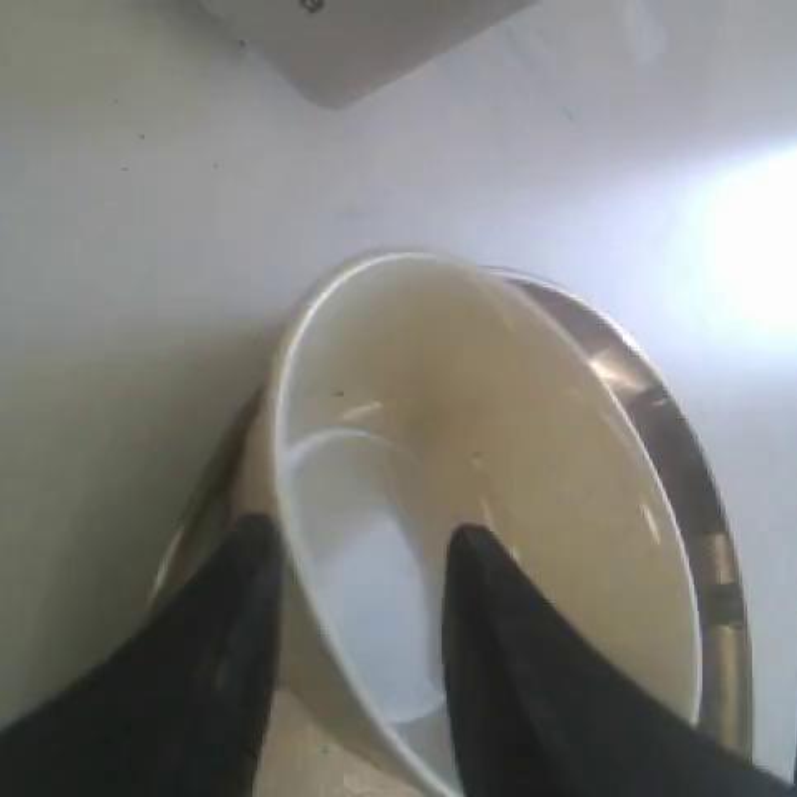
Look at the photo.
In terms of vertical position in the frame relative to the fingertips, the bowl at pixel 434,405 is further up.
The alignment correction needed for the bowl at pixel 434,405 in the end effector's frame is 2 cm to the right and 2 cm down.
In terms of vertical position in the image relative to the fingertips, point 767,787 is further down.
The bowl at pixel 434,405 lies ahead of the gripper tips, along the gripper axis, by 11 cm.
